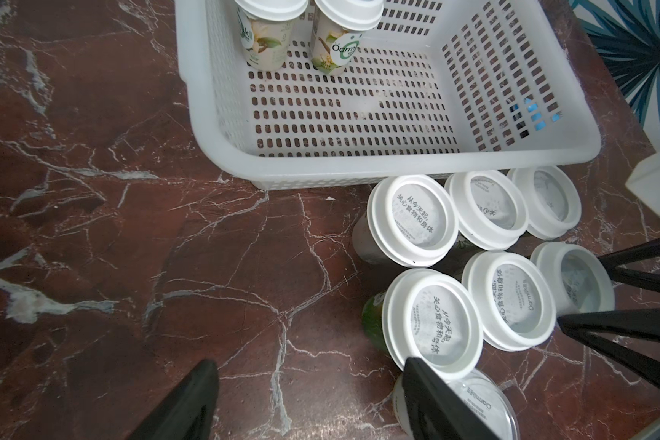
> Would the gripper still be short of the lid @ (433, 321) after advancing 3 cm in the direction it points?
Yes
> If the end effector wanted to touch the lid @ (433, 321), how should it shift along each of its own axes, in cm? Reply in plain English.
In the end effector's own frame, reaching the lid @ (433, 321) takes a move of 8.8 cm right, 5.2 cm down and 7.1 cm forward.
